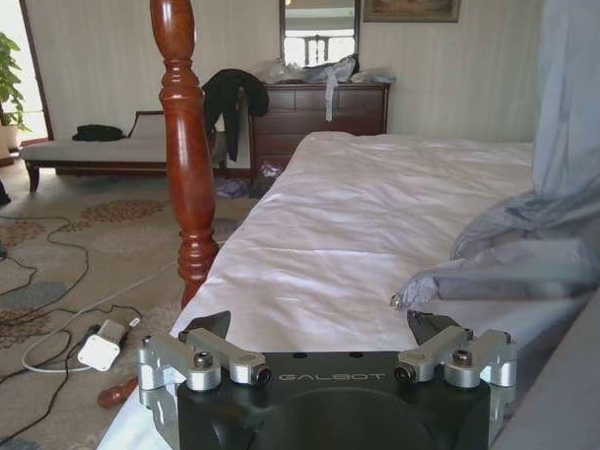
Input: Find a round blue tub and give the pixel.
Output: Round blue tub not visible
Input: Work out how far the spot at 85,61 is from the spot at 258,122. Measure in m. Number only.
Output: 1.92
